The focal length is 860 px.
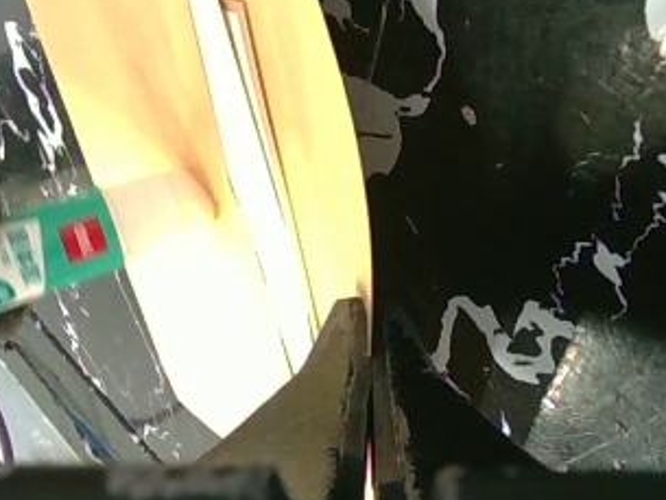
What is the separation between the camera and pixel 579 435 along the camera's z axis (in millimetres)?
138

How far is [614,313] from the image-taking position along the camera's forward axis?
11.8 centimetres

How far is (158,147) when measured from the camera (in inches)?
8.07

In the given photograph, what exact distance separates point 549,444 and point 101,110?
14.2 cm

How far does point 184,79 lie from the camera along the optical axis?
177mm

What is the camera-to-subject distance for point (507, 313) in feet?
0.450

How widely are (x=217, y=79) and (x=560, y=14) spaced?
8.2 cm

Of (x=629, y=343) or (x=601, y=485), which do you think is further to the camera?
(x=629, y=343)

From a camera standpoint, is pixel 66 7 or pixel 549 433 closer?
pixel 549 433

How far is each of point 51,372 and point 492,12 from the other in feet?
1.342

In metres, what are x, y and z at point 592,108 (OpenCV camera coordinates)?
(0.032, -0.017, 0.103)

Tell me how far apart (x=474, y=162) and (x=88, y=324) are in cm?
26.6

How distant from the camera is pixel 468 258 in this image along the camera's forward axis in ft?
0.451

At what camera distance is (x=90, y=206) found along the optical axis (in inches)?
7.31

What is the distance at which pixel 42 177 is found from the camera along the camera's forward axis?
0.997ft

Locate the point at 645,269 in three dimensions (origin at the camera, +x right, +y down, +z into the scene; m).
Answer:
(0.041, 0.003, 0.110)

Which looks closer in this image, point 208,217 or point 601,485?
point 601,485

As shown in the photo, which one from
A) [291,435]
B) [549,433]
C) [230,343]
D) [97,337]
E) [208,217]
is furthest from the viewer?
[97,337]

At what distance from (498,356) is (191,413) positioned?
0.582ft

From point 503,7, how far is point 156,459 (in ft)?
1.040

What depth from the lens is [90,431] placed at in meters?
0.460

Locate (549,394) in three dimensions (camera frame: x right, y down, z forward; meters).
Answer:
(0.035, 0.023, 0.139)

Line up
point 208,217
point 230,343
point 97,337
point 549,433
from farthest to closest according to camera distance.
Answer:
1. point 97,337
2. point 230,343
3. point 208,217
4. point 549,433
